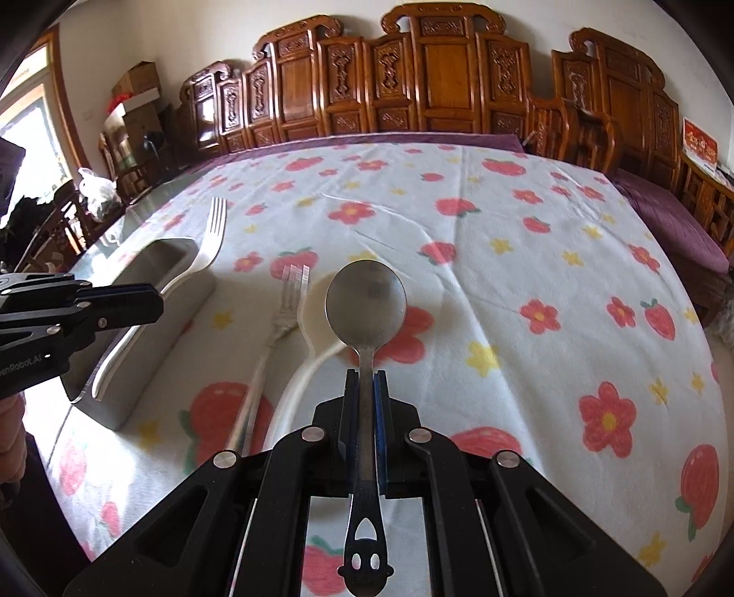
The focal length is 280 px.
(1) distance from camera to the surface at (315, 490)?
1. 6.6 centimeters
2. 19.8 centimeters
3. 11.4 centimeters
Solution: 1. 6.6 centimeters
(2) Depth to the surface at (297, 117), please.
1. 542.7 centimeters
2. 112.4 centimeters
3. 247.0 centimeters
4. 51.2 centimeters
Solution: 2. 112.4 centimeters
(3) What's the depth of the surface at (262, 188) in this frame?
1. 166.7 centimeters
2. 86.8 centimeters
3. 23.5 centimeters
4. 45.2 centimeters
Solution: 4. 45.2 centimeters
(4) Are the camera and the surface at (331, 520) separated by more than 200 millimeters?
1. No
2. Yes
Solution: 1. No
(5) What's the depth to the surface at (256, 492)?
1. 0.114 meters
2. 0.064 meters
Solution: 2. 0.064 meters
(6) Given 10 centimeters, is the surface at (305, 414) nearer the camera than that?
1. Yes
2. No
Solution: 2. No
